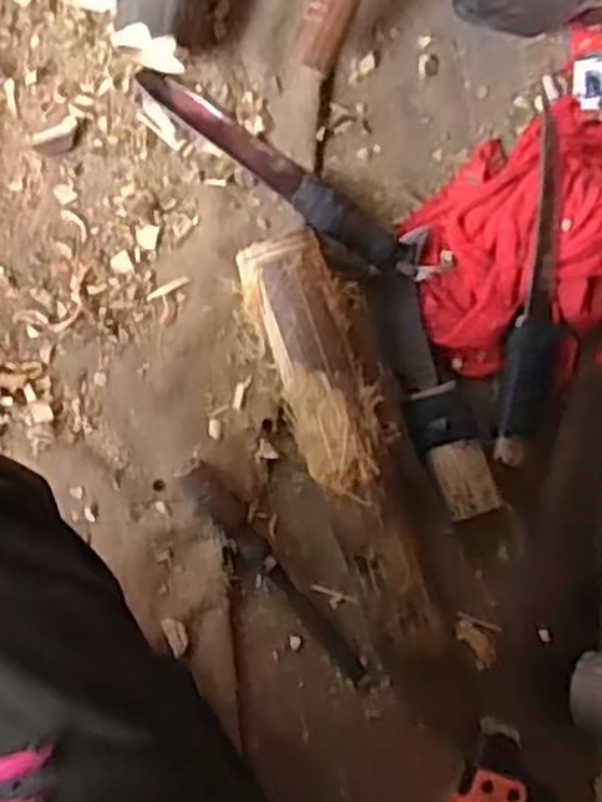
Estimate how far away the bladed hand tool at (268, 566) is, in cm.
75.1
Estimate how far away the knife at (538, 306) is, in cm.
76.7
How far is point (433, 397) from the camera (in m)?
0.73
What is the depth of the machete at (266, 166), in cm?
73.9
